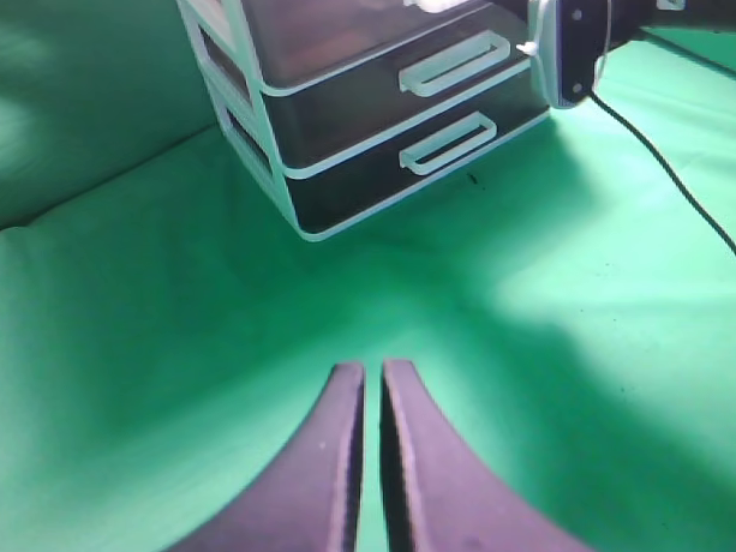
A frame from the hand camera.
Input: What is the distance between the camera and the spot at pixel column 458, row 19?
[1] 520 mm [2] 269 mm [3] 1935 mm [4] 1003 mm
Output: [1]
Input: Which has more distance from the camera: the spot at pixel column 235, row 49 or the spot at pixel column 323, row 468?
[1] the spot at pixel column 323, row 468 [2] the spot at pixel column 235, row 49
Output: [2]
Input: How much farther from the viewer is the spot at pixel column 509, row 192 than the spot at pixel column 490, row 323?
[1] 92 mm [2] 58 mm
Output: [1]
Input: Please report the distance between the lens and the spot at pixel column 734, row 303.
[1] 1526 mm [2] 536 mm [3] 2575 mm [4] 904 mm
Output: [2]
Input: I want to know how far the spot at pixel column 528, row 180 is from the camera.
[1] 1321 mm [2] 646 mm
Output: [2]
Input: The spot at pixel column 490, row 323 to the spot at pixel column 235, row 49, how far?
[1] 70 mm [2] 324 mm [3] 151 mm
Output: [2]
